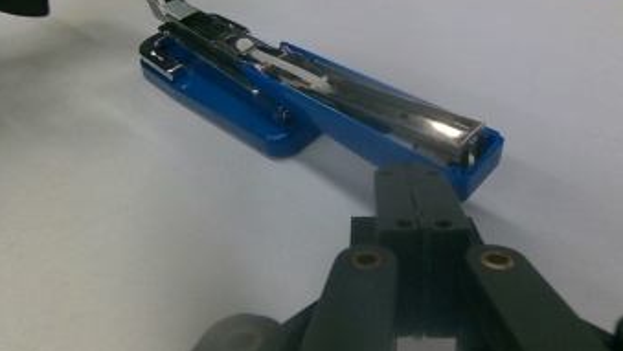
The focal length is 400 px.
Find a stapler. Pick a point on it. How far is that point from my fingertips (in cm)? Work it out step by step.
Where the fingertips would meet: at (402, 193), depth: about 11.2 cm
Stapler: at (320, 107), depth: about 14.9 cm
Ahead = object depth - fingertip depth = 14.9 - 11.2 = 3.7 cm
Right of the fingertips: about -2.7 cm
Down from the fingertips: about -3.0 cm
Distance = sqrt(ahead^2 + right^2 + down^2) = sqrt(3.7^2 + (-2.7)^2 + (-3.0)^2) = 5.5 cm
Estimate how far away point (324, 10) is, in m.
0.269
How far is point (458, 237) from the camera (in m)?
0.075
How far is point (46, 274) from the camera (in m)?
0.148
